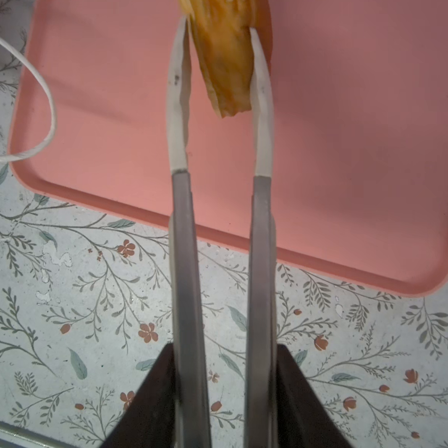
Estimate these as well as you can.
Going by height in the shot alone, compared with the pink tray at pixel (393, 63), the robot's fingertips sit lower.
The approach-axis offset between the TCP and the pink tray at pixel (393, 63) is 6.9 inches.
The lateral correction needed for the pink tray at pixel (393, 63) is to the right.
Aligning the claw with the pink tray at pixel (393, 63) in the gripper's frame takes 5.5 inches right and 3.8 inches up.
